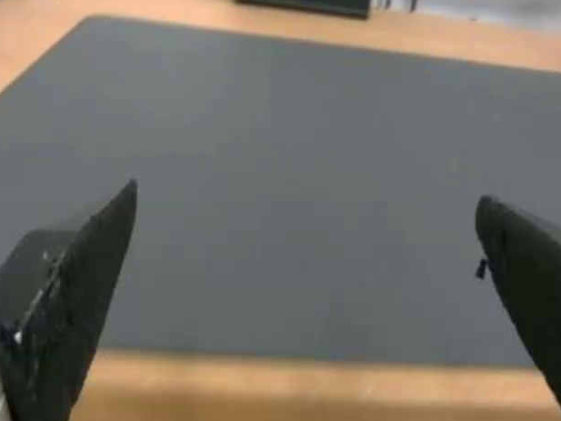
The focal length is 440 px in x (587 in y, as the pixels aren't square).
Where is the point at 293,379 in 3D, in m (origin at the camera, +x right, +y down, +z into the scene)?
(0.005, 0.050, 0.174)

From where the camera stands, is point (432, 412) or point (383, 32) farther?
point (383, 32)

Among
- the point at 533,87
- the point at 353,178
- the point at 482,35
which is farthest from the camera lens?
the point at 482,35

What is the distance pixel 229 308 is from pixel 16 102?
224 millimetres

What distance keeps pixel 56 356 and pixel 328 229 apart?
17.4 centimetres

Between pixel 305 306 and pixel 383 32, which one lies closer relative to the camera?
pixel 305 306

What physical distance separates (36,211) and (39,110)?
4.27 inches

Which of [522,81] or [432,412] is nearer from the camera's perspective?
[432,412]

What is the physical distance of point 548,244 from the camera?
0.102m

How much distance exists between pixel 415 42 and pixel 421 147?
0.283 m

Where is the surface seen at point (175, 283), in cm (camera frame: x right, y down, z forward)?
(-4.8, 2.5, 20.2)

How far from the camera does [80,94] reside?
33.6 cm

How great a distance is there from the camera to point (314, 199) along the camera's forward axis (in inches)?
10.42

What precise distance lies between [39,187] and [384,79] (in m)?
0.321

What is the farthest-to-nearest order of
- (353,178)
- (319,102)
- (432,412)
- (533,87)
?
(533,87), (319,102), (353,178), (432,412)

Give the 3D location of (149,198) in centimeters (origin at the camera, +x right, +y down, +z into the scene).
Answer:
(-7.3, -0.5, 24.6)

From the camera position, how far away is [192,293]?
0.198 metres

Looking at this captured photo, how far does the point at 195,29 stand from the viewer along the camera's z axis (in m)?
0.495

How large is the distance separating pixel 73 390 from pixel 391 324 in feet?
0.471

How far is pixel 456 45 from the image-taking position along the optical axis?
595 mm

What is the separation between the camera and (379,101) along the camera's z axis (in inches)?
15.53

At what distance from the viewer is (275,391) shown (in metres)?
0.170

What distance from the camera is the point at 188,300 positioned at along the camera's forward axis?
19.5 centimetres
